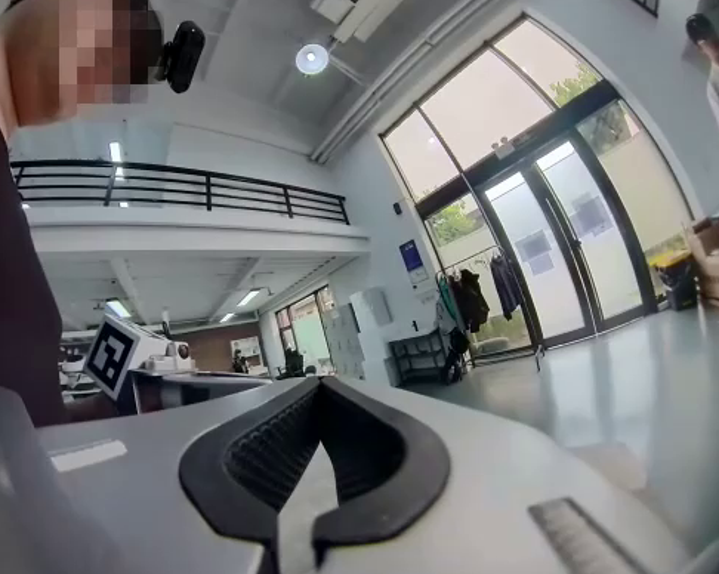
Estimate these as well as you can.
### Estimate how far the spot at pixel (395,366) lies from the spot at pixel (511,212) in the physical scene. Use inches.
110.8 in or so.

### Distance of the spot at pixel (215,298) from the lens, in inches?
Around 172.2 in.

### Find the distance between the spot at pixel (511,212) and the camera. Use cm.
Its depth is about 272.3 cm.

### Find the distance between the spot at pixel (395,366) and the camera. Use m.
Estimated at 3.566 m.

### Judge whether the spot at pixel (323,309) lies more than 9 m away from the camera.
no

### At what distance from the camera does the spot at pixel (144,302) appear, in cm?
The depth is 322.2 cm.

